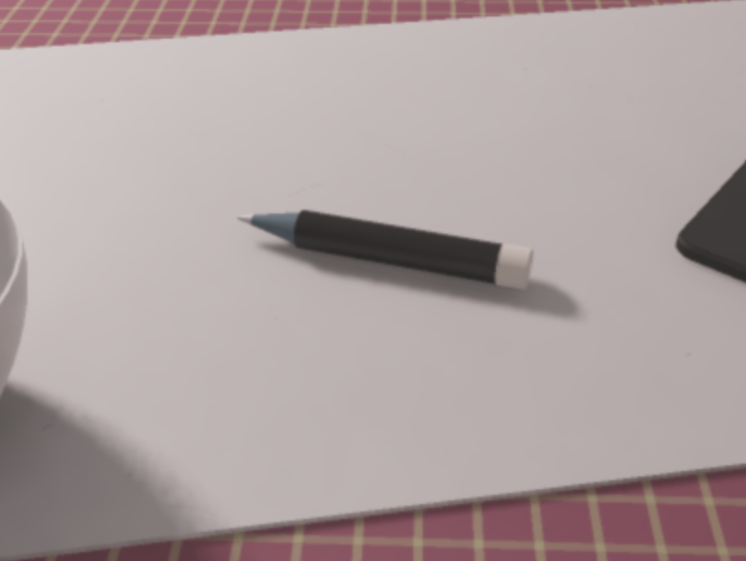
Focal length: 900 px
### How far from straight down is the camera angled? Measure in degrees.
50

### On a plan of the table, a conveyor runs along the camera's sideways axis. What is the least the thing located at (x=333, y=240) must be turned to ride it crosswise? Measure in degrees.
72

